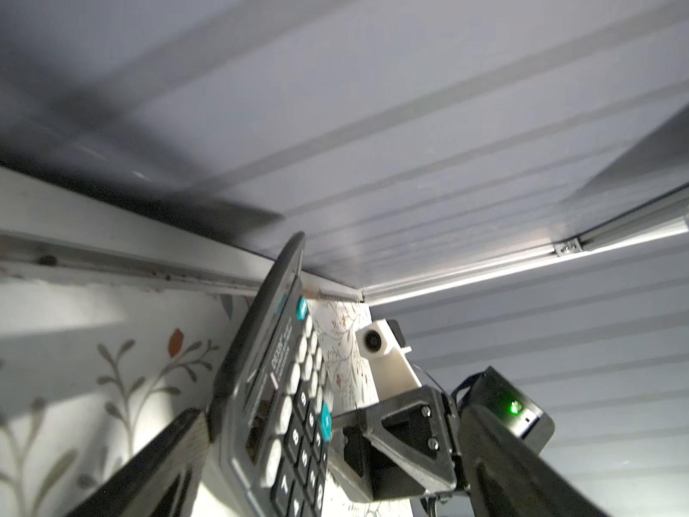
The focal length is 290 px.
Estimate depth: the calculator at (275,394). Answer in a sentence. Measured from the camera, the calculator at (275,394) is 12.5 centimetres away.
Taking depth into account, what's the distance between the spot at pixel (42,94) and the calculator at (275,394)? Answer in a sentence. The calculator at (275,394) lies at a distance from the spot at pixel (42,94) of about 12.2 centimetres.
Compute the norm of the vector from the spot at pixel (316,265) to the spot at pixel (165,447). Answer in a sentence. Measured point to point, the spot at pixel (316,265) and the spot at pixel (165,447) are 27.3 centimetres apart.
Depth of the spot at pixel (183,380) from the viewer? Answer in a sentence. The distance from the camera to the spot at pixel (183,380) is 11.6 centimetres.
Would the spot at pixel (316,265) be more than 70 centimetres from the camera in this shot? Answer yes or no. No.
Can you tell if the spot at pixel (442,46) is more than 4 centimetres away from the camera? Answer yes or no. Yes.
